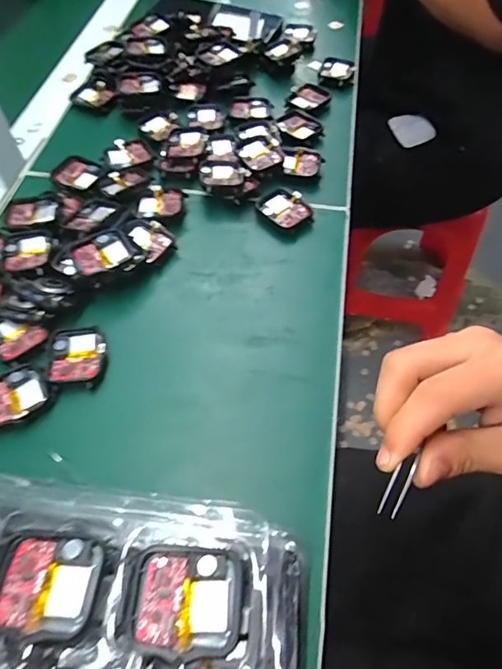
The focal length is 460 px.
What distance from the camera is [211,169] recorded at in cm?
40.4

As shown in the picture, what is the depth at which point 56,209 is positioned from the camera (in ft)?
1.237

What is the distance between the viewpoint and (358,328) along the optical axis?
1.203 m

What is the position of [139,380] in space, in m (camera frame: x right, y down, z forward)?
(-0.075, 0.031, 0.312)

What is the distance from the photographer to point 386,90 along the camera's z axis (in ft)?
2.468

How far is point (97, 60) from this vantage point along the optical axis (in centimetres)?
48.5

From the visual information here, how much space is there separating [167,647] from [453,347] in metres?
0.183

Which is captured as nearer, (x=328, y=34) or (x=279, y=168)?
(x=279, y=168)

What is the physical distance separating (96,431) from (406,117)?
67.1 centimetres

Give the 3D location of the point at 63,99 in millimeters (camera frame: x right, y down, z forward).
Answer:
(-196, -246, 484)

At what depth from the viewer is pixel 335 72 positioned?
0.509 meters

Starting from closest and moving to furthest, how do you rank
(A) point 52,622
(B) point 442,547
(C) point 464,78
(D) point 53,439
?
1. (A) point 52,622
2. (D) point 53,439
3. (B) point 442,547
4. (C) point 464,78

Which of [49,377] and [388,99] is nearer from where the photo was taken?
[49,377]

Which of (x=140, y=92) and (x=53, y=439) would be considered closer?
(x=53, y=439)

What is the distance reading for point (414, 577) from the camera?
362 mm

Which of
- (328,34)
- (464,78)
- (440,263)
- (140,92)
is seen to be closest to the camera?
(140,92)

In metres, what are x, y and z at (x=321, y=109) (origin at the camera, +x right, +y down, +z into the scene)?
(0.073, -0.235, 0.482)

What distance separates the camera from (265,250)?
0.377 metres

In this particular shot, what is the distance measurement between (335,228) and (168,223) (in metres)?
0.140

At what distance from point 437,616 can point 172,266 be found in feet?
1.095

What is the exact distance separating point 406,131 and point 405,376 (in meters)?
0.613

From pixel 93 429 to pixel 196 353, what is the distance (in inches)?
3.29

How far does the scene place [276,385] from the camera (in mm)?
316
